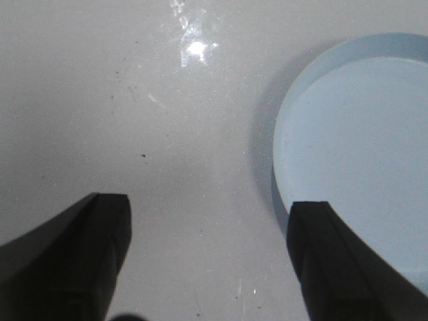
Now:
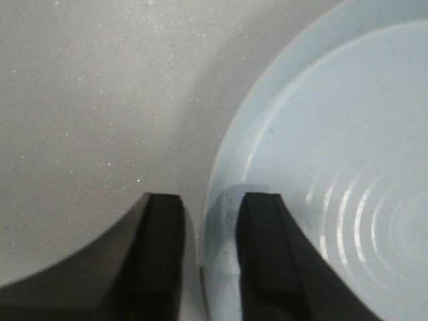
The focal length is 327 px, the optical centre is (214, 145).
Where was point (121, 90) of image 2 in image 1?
[232, 83]
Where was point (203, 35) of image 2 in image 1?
[272, 61]
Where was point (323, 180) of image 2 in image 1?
[331, 131]
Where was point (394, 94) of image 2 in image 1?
[367, 92]
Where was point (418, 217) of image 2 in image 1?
[384, 154]
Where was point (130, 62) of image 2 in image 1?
[237, 71]
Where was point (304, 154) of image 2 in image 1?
[321, 117]
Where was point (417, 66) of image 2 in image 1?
[378, 79]
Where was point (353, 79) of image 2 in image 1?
[346, 83]
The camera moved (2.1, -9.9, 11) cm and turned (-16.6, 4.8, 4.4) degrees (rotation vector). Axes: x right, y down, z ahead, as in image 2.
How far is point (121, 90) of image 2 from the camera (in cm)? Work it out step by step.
In image 1: (232, 83)
Lens distortion: small
Without the rotation = (232, 83) rotated by (16.6, -4.8, -4.4) degrees = (196, -24)
Shift in y = -24 - 90 = -114 px
Pixels from centre = -24 - 145 = -169 px
Depth = (focal length * move down - pixels from centre * move ahead) / shift = (327 * (-9.9) - (-169) * 11) / (-114) = (-3237.3 - (-1859)) / (-114) = -1378.3 / (-114) = 12.1 cm
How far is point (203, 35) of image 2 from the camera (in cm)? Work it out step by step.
In image 1: (272, 61)
Lens distortion: small
Without the rotation = (272, 61) rotated by (16.6, -4.8, -4.4) degrees = (238, -54)
Shift in y = -54 - 35 = -89 px
Pixels from centre = -54 - 145 = -199 px
Depth = (focal length * move down - pixels from centre * move ahead) / shift = (327 * (-9.9) - (-199) * 11) / (-89) = (-3237.3 - (-2189)) / (-89) = -1048.3 / (-89) = 11.8 cm
